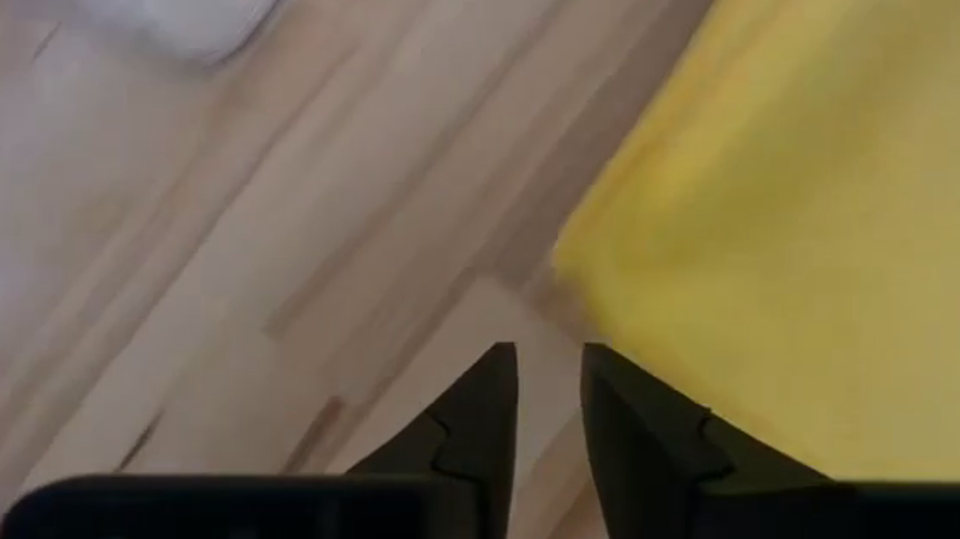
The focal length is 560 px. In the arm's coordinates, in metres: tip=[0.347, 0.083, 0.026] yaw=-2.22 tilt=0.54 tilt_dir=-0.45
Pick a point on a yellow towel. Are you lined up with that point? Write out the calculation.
Yellow towel: at (805, 247)
Spot straight below the gripper: (562, 375)
Gap right in the picture ≈ 0.060 m
Gap up in the picture ≈ 0.030 m
Picture right, in the arm's axes = (cos(yaw), sin(yaw)) = (cos(-2.22), sin(-2.22)) = (-0.605, -0.797)
Picture up, in the arm's axes = (-sin(yaw), cos(yaw)) = (0.797, -0.605)
Move = gap right × picture right + gap up × picture up = 0.060 × (-0.605, -0.797) + 0.030 × (0.797, -0.605) = (-0.012, -0.066) m
Target = tip + move = (0.347, 0.083) + (-0.012, -0.066) = (0.335, 0.017) m
Distance to move = √((-0.012)² + (-0.066)²) = 0.067 m
Lined up (within 0.02 m)? 0.067 ≥ 0.02, so no
